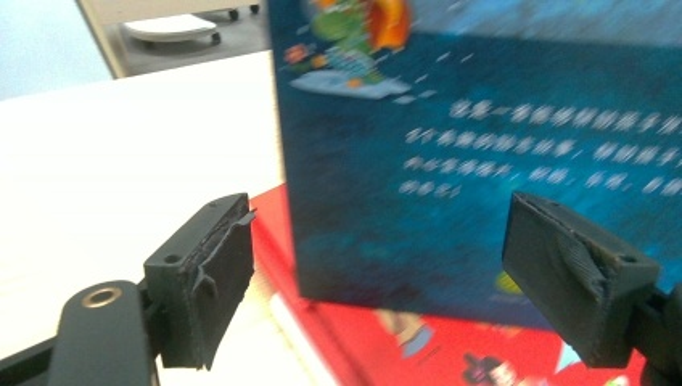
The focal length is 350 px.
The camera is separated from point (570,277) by 72 millimetres.
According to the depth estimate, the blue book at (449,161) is 118 millimetres from the camera.
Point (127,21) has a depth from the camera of 1210 millimetres.
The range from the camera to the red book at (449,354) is 163 millimetres.
